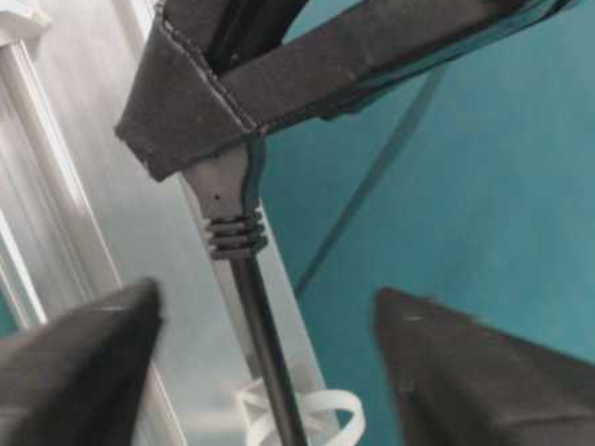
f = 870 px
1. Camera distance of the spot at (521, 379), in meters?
Around 0.097m.
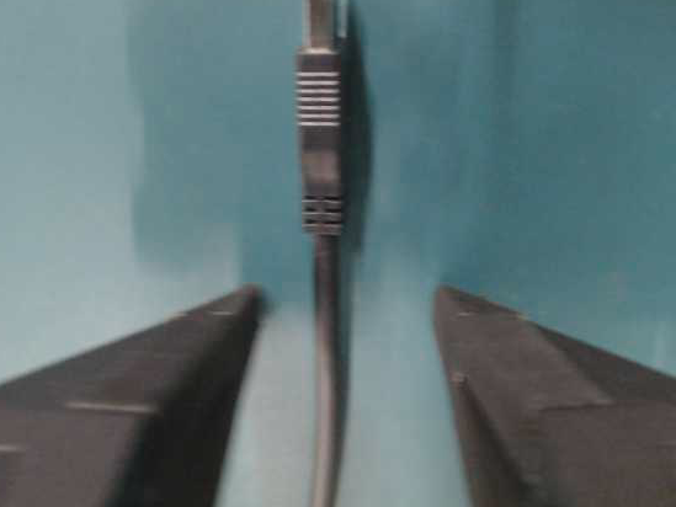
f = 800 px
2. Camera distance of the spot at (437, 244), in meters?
Around 0.161m.
